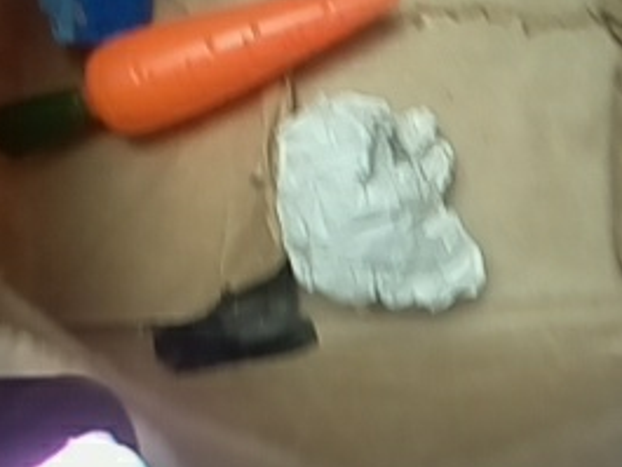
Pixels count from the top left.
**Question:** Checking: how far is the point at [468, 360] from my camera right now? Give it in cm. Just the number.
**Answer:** 22.9

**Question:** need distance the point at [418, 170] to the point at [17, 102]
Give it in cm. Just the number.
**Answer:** 12.4

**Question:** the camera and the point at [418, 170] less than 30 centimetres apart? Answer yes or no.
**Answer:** yes

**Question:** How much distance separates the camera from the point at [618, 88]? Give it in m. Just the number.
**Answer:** 0.228

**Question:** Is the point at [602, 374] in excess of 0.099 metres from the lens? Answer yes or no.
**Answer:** yes

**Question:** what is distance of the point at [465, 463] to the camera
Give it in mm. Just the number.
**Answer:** 183

